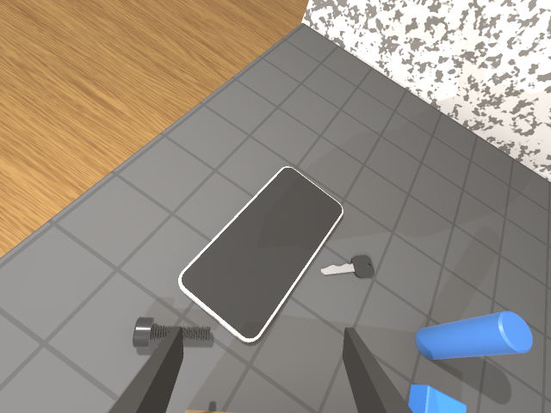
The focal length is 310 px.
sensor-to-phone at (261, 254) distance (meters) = 0.254
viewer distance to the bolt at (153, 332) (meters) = 0.203
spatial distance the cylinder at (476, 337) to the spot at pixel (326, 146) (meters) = 0.223
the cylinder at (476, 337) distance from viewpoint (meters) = 0.208
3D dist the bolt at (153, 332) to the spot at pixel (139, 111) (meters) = 1.009
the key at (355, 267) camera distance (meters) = 0.278
